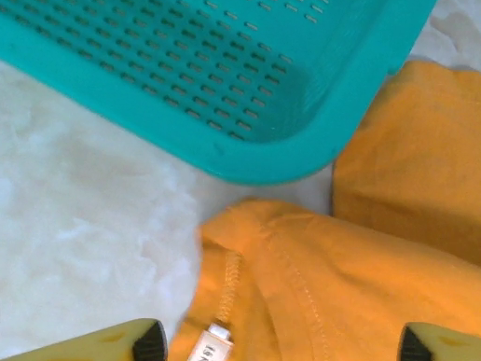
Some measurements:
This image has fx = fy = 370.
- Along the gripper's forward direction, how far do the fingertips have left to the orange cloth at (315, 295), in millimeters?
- approx. 85 millimeters
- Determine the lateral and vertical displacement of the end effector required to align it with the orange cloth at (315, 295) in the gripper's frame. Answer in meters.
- 0.018 meters right and 0.057 meters down
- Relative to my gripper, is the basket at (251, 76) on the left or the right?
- left
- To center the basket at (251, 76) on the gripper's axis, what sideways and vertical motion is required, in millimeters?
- 20 millimeters left and 44 millimeters up
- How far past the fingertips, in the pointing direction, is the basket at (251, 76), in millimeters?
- approx. 172 millimeters
